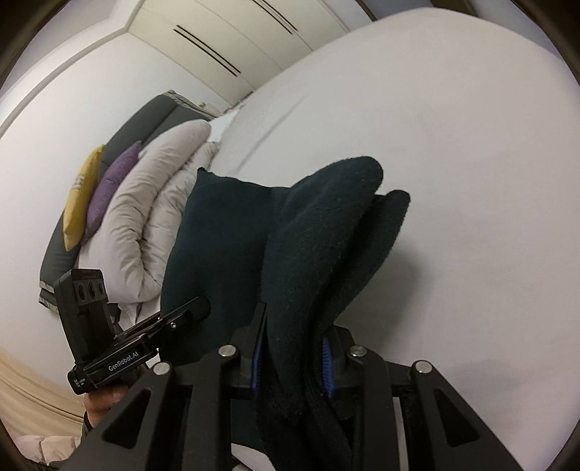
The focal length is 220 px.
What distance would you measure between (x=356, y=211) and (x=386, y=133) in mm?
233

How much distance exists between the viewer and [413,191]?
0.640 ft

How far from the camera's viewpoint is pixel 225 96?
2110 mm

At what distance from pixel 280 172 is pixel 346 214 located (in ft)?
1.087

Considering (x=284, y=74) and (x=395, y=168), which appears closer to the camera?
(x=395, y=168)

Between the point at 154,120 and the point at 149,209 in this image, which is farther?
the point at 154,120

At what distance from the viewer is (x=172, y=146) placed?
0.725m

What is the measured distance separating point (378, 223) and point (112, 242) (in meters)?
0.713

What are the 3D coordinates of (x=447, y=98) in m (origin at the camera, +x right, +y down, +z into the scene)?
(0.233, -0.225, 0.201)

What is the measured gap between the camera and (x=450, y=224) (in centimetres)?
15.5

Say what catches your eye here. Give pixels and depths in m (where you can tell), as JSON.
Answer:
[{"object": "yellow cushion", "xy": [82, 195]}, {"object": "folded pale duvet", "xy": [152, 217], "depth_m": 0.673}, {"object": "purple cushion", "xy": [112, 184], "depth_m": 0.647}, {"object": "white bed sheet", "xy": [453, 126], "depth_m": 0.183}]

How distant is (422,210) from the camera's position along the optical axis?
0.180m

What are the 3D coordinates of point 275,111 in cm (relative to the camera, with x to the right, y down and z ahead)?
(-4.7, -49.6, 67.4)

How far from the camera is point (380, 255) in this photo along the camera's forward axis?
0.334 ft

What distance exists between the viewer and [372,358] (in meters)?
0.076

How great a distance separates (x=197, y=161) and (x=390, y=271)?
869mm

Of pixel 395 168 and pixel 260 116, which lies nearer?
pixel 395 168

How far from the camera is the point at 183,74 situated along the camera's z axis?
1733 mm
